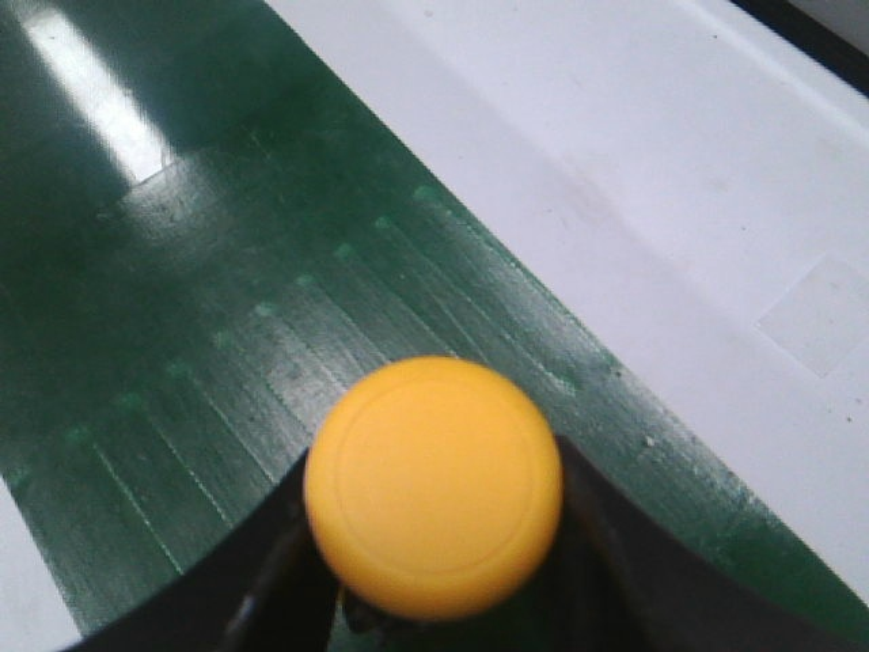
(1) Planning a pinch grasp on the yellow cap near (432, 474): how wide is it?
Solution: Looks like 3.6 cm.
